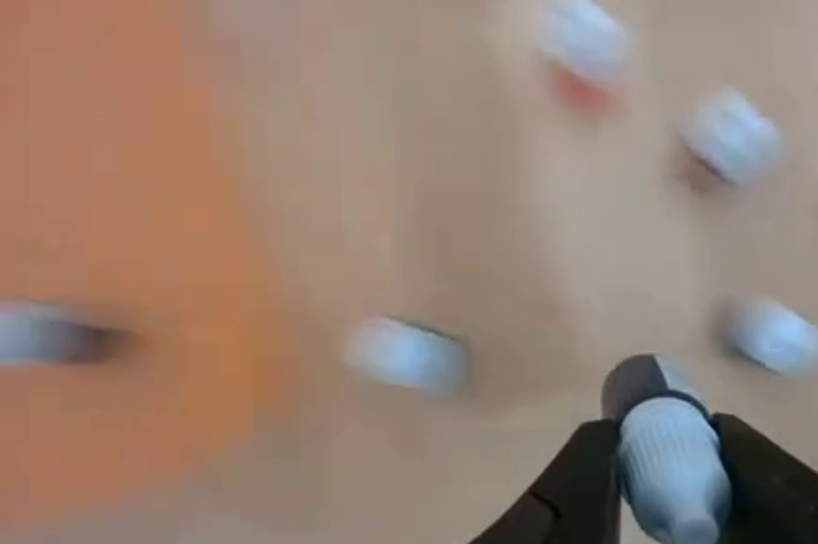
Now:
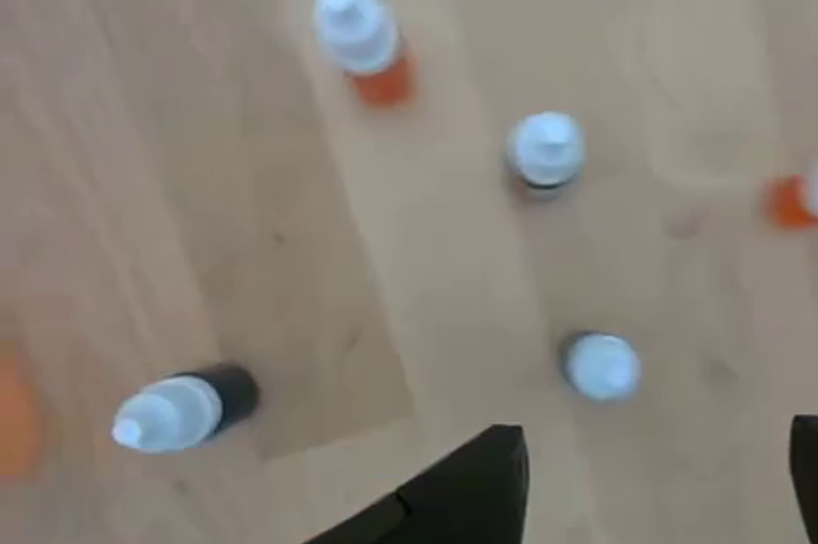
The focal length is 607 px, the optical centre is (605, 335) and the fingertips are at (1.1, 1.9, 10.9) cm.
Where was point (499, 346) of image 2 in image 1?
[672, 323]
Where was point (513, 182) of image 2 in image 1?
[691, 175]
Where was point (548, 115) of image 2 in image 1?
[730, 103]
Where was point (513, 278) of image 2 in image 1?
[685, 263]
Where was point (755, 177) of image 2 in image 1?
out of view
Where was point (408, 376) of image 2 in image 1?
[590, 348]
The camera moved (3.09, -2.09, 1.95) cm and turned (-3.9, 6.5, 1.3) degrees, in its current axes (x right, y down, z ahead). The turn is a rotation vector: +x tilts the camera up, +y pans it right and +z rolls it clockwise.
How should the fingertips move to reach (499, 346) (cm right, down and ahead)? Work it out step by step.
Match in image 1: (672, 323)
Lens distortion: small
Without the rotation = (672, 323) rotated by (3.9, -6.5, -1.3) degrees = (602, 281)
Parallax in x = 602 - 499 = 103 px
Pixels from centre = 602 - 605 = -3 px
Depth = (focal length * move right - pixels from centre * move ahead) / parallax = (607 * 3.09 - (-3) * 1.95) / 103 = (1875.63 - (-5.85)) / 103 = 1881.48 / 103 = 18.3 cm
Right of the camera = (x - centre x) * depth / focal length = (499 - 605) * 18.3 / 607 = -3.2 cm
Down from the camera = (y - centre y) * depth / focal length = (346 - 335) * 18.3 / 607 = 0.3 cm
From the fingertips = (right, down, depth) - fingertips = (-3.2, 0.3, 18.3) - (1.1, 1.9, 10.9) = (-4.3, -1.6, 7.4) cm
Between the fingers? no
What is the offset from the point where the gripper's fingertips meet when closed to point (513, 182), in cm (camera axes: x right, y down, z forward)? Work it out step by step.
Match in image 1: (691, 175)
Lens distortion: small
Without the rotation = (691, 175) rotated by (3.9, -6.5, -1.3) degrees = (618, 130)
Parallax in x = 618 - 513 = 105 px
Pixels from centre = 618 - 605 = 13 px
Depth = (focal length * move right - pixels from centre * move ahead) / parallax = (607 * 3.09 - 13 * 1.95) / 105 = (1875.63 - 25.35) / 105 = 1850.28 / 105 = 17.6 cm
Right of the camera = (x - centre x) * depth / focal length = (513 - 605) * 17.6 / 607 = -2.7 cm
Down from the camera = (y - centre y) * depth / focal length = (182 - 335) * 17.6 / 607 = -4.4 cm
From the fingertips = (right, down, depth) - fingertips = (-2.7, -4.4, 17.6) - (1.1, 1.9, 10.9) = (-3.8, -6.3, 6.7) cm
Between the fingers? no
